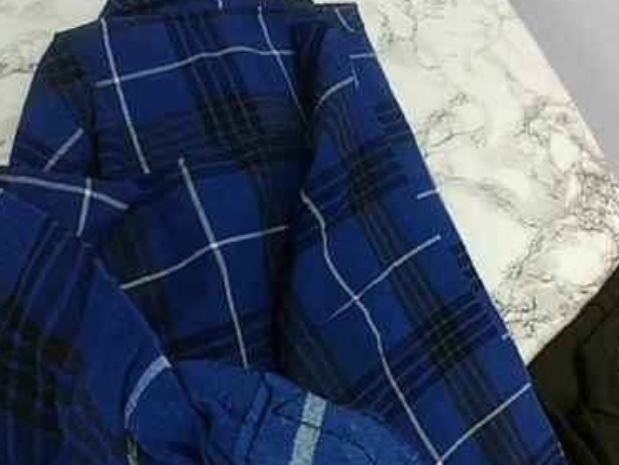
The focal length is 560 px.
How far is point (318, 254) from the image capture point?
336mm

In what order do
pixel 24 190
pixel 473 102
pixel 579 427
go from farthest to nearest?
pixel 473 102, pixel 579 427, pixel 24 190

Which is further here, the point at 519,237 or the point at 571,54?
the point at 571,54

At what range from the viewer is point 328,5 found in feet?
1.410

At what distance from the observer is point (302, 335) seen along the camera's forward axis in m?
0.314

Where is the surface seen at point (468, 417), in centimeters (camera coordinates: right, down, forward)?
(10.8, 12.6, 35.8)

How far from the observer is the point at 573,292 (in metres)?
0.467

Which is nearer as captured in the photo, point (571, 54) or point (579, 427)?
point (579, 427)

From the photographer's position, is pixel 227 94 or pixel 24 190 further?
pixel 227 94

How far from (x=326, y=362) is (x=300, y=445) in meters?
0.225

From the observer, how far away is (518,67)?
0.562 metres

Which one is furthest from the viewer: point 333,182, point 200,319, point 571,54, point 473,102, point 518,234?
point 571,54

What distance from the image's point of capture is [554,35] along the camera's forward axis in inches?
25.11

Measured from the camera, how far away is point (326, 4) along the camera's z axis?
1.410 feet

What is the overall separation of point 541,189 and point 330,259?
0.263 meters

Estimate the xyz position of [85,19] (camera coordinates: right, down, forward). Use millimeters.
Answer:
(-162, -155, 367)

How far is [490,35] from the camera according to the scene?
0.560m

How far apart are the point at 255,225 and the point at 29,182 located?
0.133m

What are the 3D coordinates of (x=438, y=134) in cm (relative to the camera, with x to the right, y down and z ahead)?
(10.8, -8.4, 46.4)

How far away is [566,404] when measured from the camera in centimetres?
39.2

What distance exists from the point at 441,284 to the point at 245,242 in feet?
0.483

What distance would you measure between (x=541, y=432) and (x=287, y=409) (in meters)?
0.338

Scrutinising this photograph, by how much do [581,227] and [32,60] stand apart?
1.624ft
